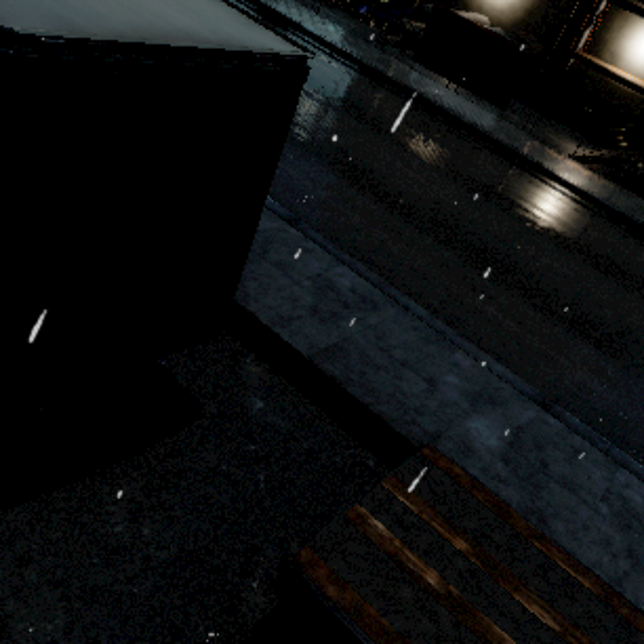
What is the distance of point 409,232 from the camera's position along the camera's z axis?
44.4ft

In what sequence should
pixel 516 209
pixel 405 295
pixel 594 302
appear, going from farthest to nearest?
pixel 516 209, pixel 594 302, pixel 405 295

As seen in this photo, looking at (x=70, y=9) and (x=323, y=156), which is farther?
(x=323, y=156)

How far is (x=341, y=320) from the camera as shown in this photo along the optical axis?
9485mm

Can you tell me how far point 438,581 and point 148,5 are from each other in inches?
186

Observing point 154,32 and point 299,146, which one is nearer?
point 154,32

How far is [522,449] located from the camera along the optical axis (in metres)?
8.52

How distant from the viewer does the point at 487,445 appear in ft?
27.3

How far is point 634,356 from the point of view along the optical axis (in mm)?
12593

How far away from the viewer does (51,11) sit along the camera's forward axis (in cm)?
421

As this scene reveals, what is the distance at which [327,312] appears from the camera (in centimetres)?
952

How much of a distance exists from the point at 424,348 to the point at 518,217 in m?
8.24

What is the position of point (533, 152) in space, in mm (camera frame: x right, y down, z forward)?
(6523, -5145, 21256)

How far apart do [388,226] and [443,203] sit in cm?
272

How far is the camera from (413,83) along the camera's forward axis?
75.5 ft

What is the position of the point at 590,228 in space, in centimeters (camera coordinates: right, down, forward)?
(707, -241, 1803)

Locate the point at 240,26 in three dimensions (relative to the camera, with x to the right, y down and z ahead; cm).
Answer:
(-64, -235, 558)

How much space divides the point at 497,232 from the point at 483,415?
7473 mm

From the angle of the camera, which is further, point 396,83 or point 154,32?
point 396,83

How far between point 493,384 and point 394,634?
572cm

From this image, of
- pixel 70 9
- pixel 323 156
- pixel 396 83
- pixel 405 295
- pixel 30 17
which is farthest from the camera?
pixel 396 83

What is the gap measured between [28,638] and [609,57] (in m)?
30.7

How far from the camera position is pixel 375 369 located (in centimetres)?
881
